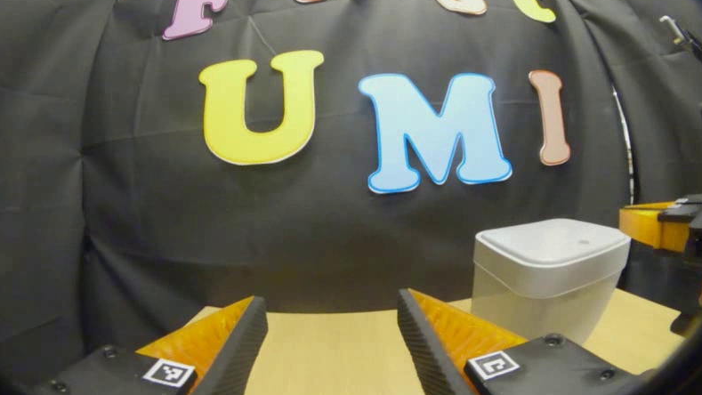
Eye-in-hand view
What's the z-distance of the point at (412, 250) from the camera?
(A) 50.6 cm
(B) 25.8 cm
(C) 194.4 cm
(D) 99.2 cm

A

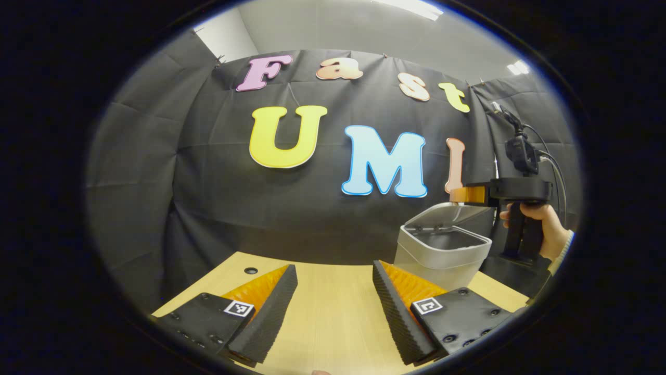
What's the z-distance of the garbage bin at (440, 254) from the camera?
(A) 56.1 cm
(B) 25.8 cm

B

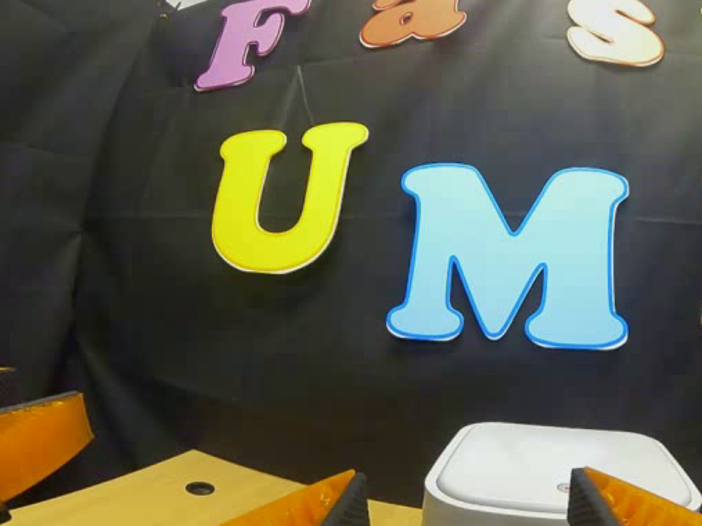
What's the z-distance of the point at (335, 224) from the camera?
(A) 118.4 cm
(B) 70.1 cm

B

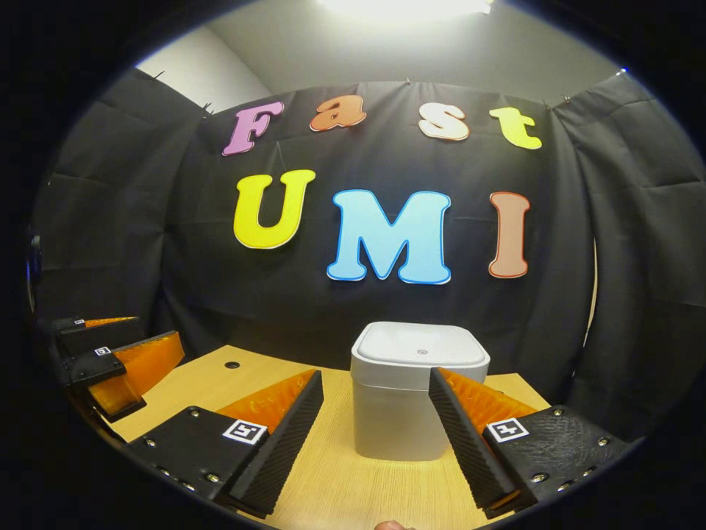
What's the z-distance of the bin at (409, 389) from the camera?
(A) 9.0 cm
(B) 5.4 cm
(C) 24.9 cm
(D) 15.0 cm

C

